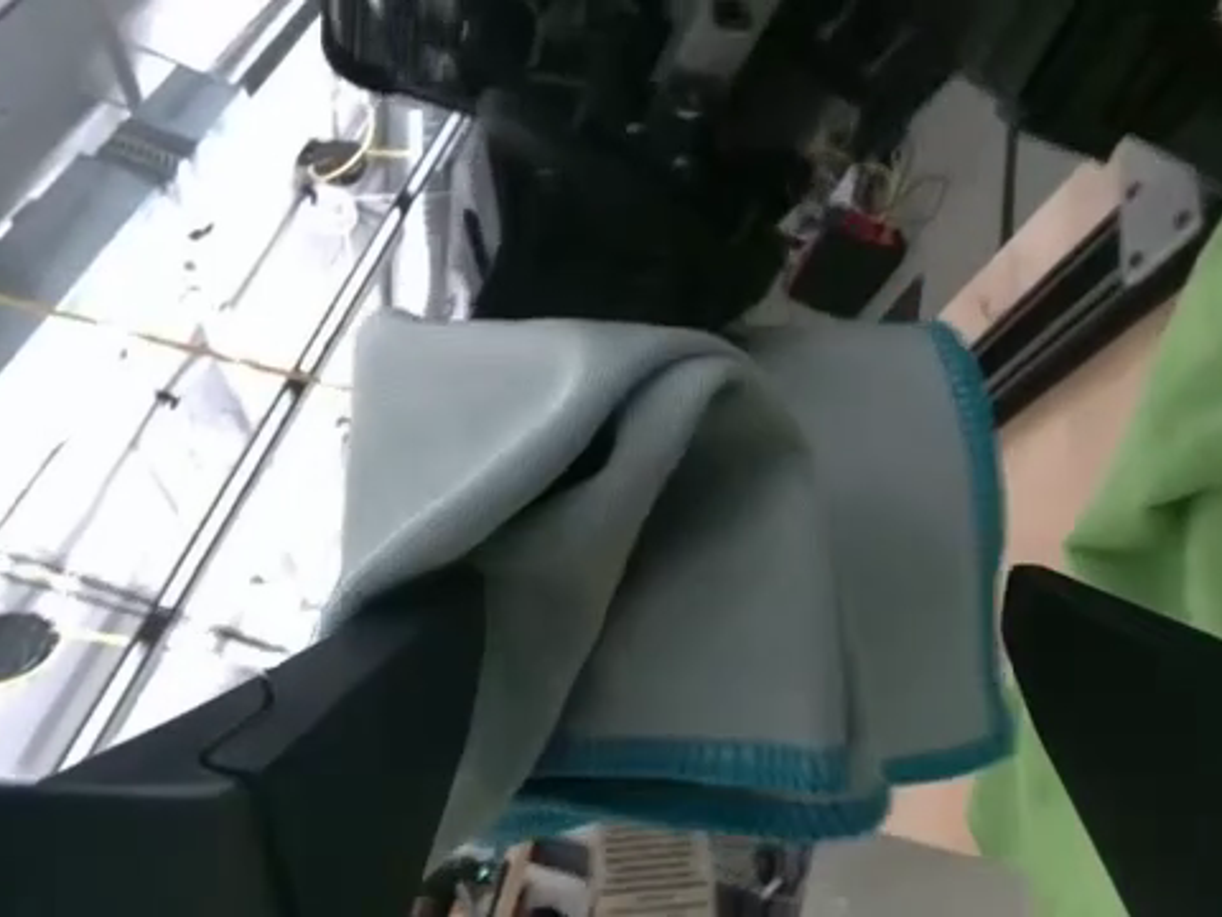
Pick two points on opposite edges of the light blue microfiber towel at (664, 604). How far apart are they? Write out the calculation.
Actual size ≈ 6.8 cm
Edge pixels: (657, 329), (671, 823)
Apparent size = √((671 - 657)² + (823 - 329)²) = 494 px
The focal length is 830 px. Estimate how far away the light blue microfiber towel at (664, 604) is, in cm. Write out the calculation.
Depth = focal length × actual size / apparent size = 830 × 6.8 / 494 = 11.4 cm
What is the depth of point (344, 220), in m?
3.577
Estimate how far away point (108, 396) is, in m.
2.862
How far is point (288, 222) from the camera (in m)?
3.408
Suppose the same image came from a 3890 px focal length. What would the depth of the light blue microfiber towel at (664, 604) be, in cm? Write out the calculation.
Depth = focal length × actual size / apparent size = 3890 × 6.8 / 494 = 53.5 cm
